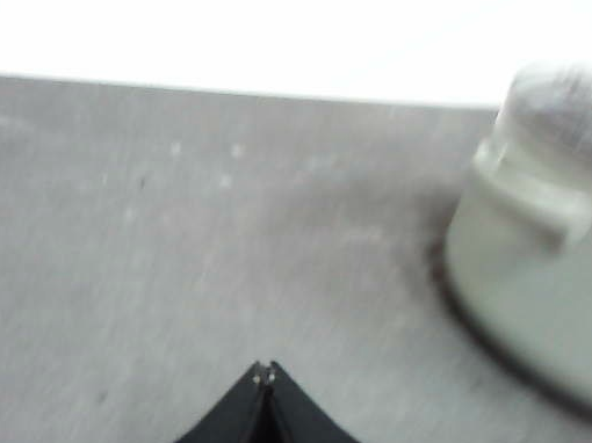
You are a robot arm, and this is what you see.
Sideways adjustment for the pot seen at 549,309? Taken left-right from the claw, the pot seen at 549,309 is located 0.154m right.
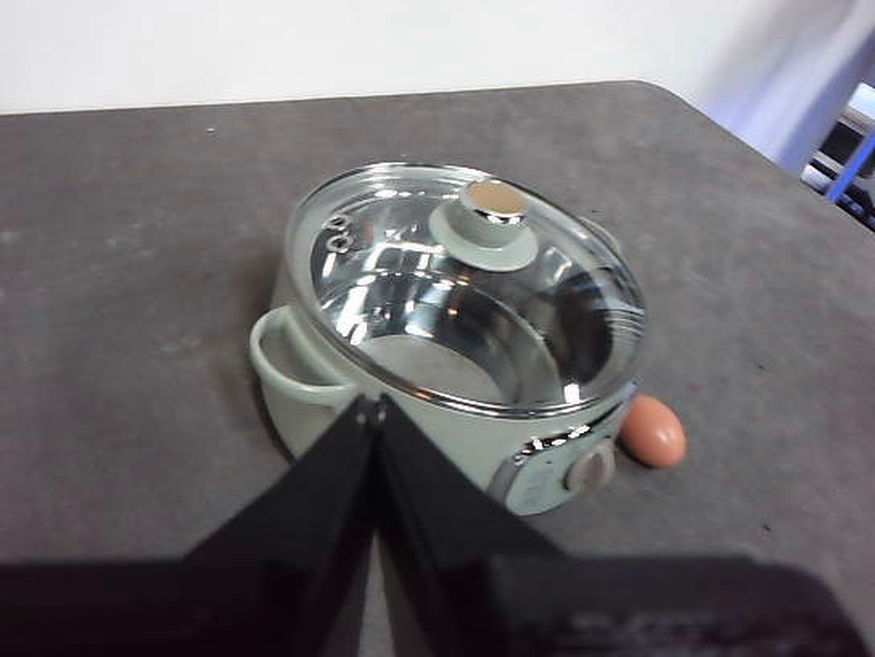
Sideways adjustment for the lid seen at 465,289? Taken left-right from the claw, the lid seen at 465,289 is located 0.073m right.
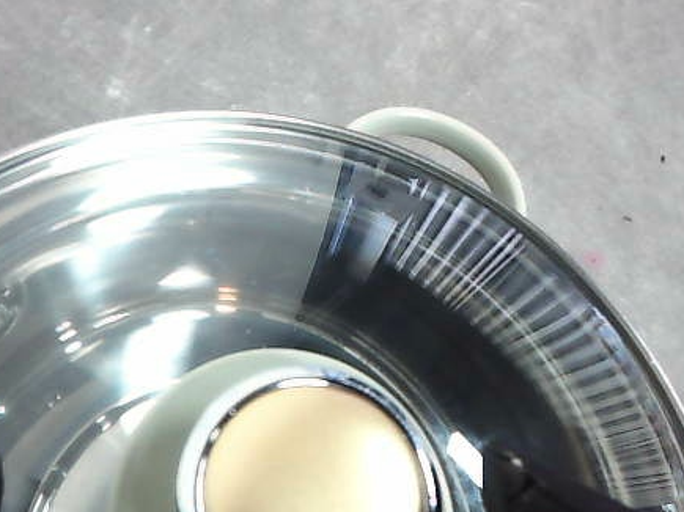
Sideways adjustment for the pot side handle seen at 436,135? Taken left-right from the claw, the pot side handle seen at 436,135 is located 0.068m right.
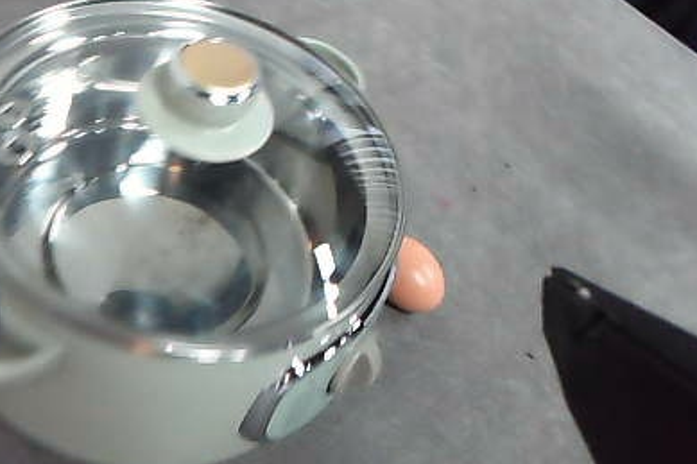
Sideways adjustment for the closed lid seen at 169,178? Taken left-right from the claw, the closed lid seen at 169,178 is located 0.067m left.
